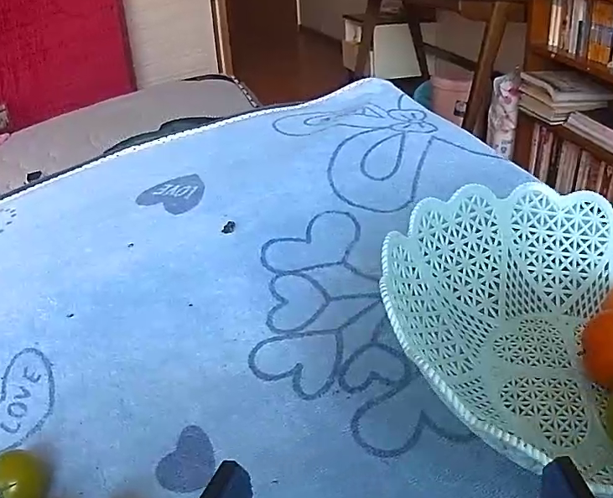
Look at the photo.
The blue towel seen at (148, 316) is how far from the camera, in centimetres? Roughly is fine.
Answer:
32
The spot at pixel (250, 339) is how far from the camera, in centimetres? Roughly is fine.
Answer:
29
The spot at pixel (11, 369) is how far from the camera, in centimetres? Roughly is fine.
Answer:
29
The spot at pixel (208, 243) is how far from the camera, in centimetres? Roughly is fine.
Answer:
37
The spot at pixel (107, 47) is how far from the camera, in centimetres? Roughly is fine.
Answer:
269
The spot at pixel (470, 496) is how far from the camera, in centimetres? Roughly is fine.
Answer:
19
